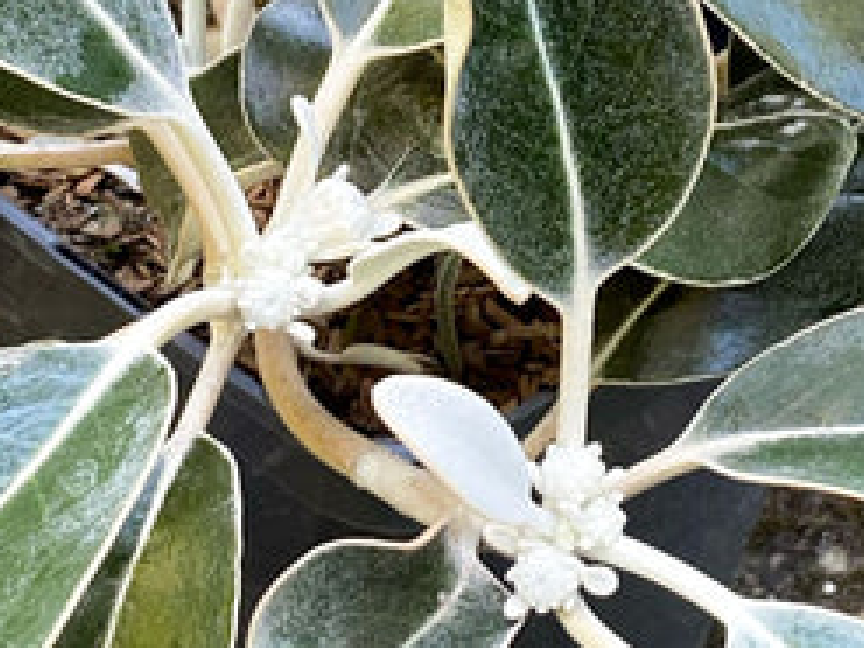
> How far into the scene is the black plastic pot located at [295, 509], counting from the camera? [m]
0.600 metres
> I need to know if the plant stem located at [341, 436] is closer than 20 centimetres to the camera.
No
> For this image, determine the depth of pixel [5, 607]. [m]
0.456 metres
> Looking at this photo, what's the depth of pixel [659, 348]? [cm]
57.6 centimetres
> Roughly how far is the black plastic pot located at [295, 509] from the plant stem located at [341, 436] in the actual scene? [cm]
4.6 centimetres
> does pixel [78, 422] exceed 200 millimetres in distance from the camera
Yes
